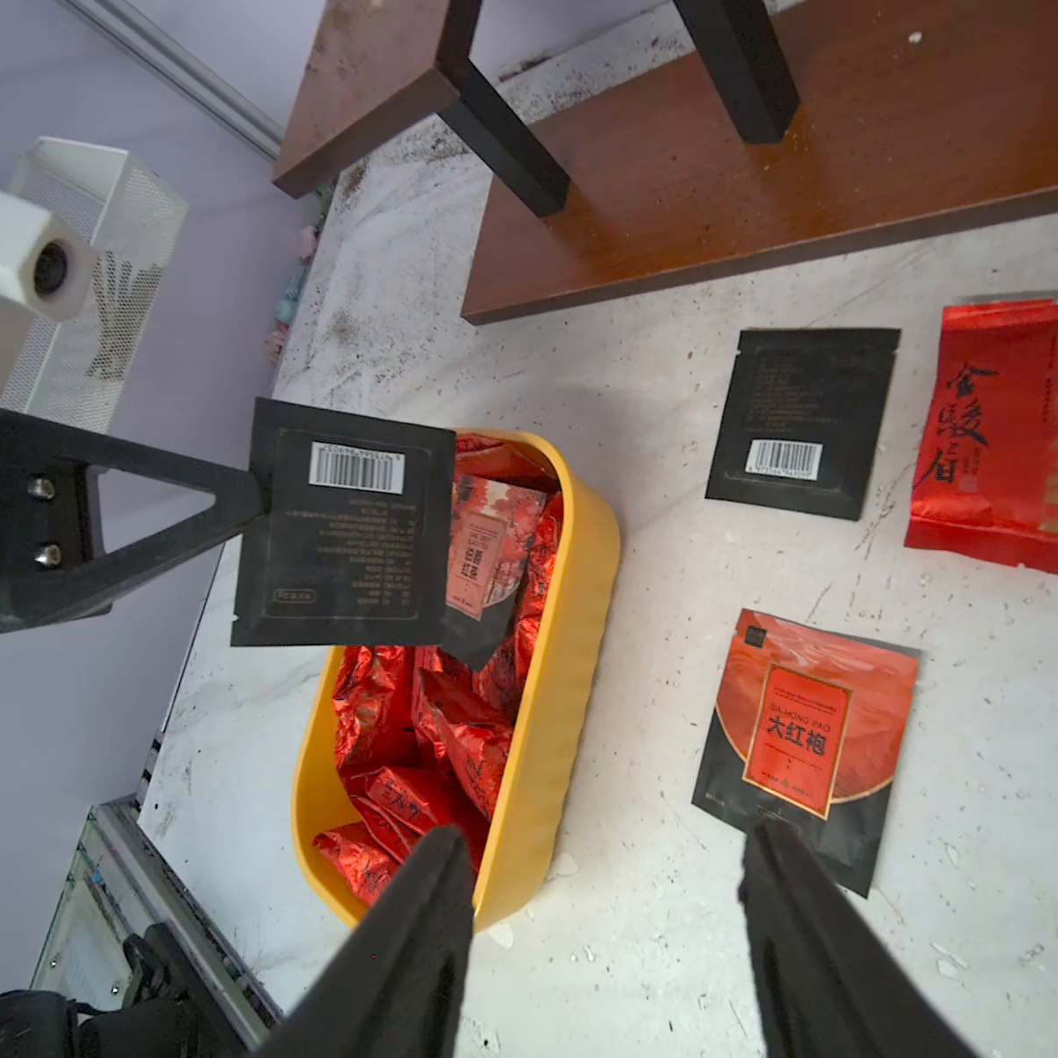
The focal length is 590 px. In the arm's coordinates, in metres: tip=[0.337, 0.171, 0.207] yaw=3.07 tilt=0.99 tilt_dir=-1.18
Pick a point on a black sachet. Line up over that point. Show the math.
Black sachet: at (345, 531)
Going straight down, the gripper lands at: (863, 808)
Offset right in the image ≈ -0.152 m
Offset up in the image ≈ 0.093 m
Image right, in the arm's axes = (cos(yaw), sin(yaw)) = (cos(3.07), sin(3.07)) = (-0.997, 0.072)
Image up, in the arm's axes = (-sin(yaw), cos(yaw)) = (-0.072, -0.997)
Move = offset right × image right + offset up × image up = -0.152 × (-0.997, 0.072) + 0.093 × (-0.072, -0.997) = (0.145, -0.104) m
Goal = tip + move = (0.337, 0.171) + (0.145, -0.104) = (0.482, 0.067) m
Distance to move = √(0.145² + (-0.104)²) = 0.178 m
Lined up already (within 0.02 m)? 0.178 ≥ 0.02, so no
